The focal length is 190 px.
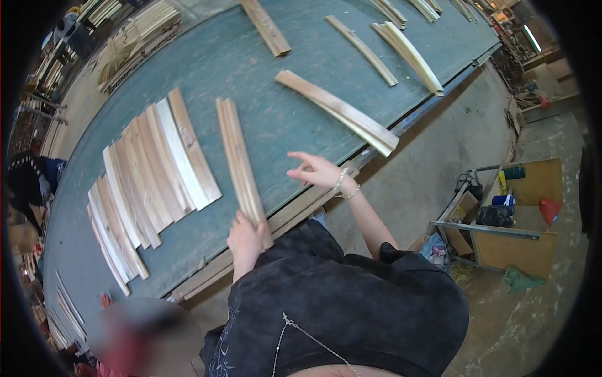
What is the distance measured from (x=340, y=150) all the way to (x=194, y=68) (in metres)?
0.592

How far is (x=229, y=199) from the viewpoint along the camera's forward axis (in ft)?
1.692

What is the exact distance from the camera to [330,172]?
350 mm

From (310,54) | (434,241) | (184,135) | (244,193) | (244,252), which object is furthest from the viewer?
(434,241)

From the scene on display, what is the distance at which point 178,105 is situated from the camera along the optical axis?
0.496 m

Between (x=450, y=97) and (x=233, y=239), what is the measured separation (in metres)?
2.544

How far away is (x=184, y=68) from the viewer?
1.662 ft

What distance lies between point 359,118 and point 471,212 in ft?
5.056

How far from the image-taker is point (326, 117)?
55.8cm

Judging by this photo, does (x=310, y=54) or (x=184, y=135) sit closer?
(x=184, y=135)

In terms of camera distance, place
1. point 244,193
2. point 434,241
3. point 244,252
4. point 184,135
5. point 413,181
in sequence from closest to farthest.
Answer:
1. point 244,252
2. point 244,193
3. point 184,135
4. point 434,241
5. point 413,181

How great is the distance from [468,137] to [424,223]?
1270 mm

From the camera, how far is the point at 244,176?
0.454 metres

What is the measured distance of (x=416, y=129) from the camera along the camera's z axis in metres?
1.447

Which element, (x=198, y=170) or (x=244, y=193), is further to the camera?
(x=198, y=170)

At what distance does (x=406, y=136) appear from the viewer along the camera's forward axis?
1.441 metres

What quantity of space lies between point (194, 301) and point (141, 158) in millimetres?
1569

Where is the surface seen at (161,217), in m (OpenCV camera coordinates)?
(-0.430, 0.084, 0.476)

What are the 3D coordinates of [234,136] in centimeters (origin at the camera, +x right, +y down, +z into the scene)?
(-17.4, -13.9, 46.9)

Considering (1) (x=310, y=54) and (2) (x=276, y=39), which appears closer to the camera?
(2) (x=276, y=39)

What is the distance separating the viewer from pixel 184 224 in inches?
19.57

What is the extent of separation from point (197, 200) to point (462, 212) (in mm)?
2077

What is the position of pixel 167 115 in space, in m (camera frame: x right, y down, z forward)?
(-0.443, -0.247, 0.490)
